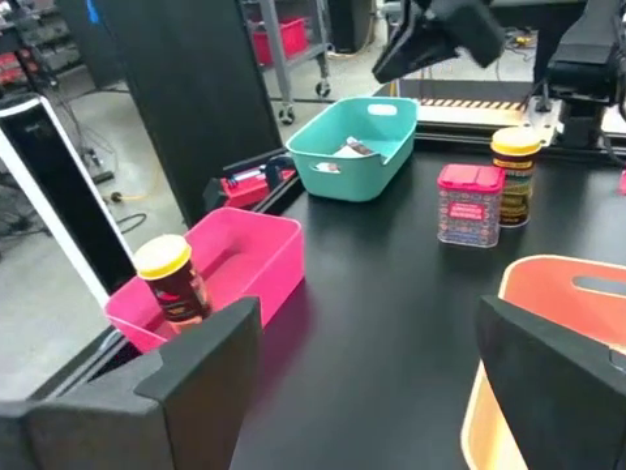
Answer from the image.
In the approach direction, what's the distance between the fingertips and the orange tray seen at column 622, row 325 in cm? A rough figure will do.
Approx. 20 cm.

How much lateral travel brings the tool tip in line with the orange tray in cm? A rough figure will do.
Right 23 cm.

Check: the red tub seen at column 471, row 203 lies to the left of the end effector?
Nope.

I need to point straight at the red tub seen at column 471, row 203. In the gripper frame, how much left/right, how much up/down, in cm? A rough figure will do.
Right 14 cm; down 6 cm.

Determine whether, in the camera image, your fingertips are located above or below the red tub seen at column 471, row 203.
Below.

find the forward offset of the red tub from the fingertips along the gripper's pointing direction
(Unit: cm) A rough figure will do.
Approx. 35 cm.

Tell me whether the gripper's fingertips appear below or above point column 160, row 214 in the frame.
Below.

